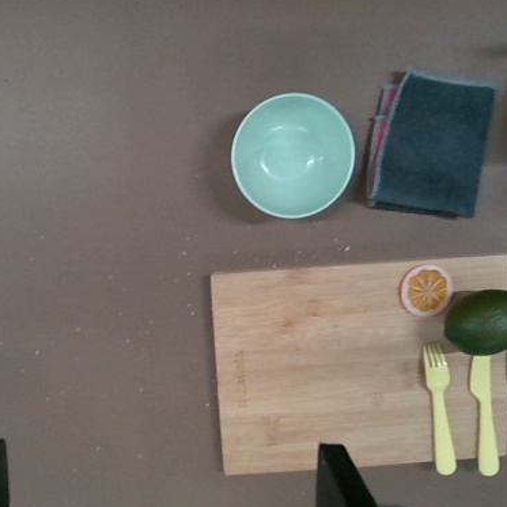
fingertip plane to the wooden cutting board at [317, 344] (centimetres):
40.8
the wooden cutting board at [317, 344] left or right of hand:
right
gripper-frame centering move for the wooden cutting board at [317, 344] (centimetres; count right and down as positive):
14.2, 7.6
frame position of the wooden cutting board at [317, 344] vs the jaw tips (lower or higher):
higher
